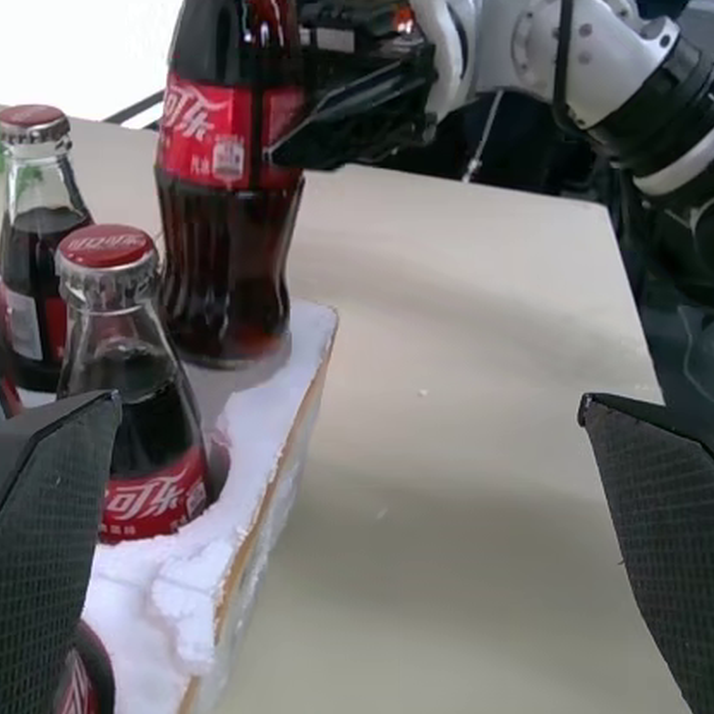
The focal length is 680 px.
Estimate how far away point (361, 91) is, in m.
0.258
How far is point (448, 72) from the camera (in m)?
0.290
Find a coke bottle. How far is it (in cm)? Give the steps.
Pixel: (43, 205)
Endpoints: (43, 105), (46, 390)
Apparent span = √((46 - 43)² + (390 - 105)²) = 285 px
True span ≈ 12.2 cm
Distance = focal length × true span / apparent span = 680 × 12.2 / 285 = 29.1 cm
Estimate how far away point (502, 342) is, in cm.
48.7
